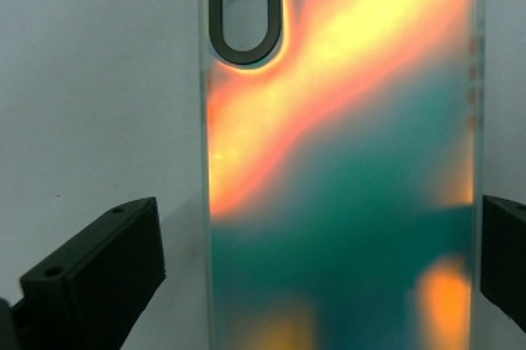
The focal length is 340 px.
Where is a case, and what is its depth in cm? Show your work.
Position in the image: (339, 194)
Opposite edges: (208, 185), (477, 185)
Span in pixels = 477 - 208 = 269 px
Actual span ≈ 8.0 cm
Depth = focal length · actual span / span in pixels = 340 · 8.0 / 269 = 10.1 cm
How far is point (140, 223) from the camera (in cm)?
7.7
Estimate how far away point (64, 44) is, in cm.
10.9
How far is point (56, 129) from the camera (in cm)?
11.1
